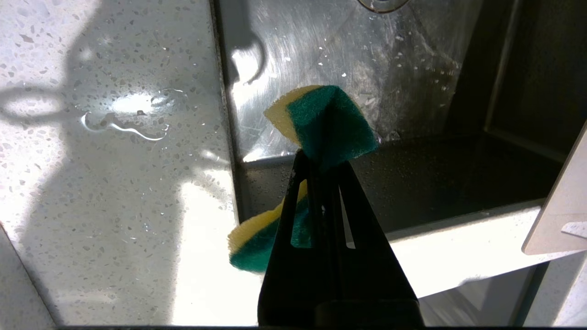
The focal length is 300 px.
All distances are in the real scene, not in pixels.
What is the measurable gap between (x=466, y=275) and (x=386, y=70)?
30.9 cm

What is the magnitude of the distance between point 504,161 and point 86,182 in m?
0.529

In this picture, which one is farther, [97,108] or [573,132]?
[573,132]

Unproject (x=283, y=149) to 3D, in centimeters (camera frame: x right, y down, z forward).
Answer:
(-1.6, -3.0, 46.0)

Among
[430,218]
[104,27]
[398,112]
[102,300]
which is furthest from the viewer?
[398,112]

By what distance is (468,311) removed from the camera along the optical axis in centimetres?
67.8

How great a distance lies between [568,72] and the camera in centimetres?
43.0

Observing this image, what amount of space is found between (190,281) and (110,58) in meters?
0.184

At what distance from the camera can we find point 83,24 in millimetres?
173

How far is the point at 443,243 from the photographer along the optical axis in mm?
334

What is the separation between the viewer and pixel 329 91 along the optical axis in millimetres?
122

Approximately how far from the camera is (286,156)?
0.465 metres

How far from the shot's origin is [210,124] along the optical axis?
217 mm

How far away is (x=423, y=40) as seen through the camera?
467 millimetres

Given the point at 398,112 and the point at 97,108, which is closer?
the point at 97,108

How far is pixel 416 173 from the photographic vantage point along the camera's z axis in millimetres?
435

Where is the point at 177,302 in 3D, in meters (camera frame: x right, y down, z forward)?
(-0.103, 0.119, 0.264)

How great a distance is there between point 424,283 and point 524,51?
1.347ft

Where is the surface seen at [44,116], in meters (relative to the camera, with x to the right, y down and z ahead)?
(-0.153, -0.032, 0.183)

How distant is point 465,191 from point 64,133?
425 mm

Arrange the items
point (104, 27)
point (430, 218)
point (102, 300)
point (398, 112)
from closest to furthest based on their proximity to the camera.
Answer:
point (104, 27), point (102, 300), point (430, 218), point (398, 112)

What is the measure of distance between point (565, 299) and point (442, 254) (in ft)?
1.097

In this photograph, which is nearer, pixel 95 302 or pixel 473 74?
pixel 95 302
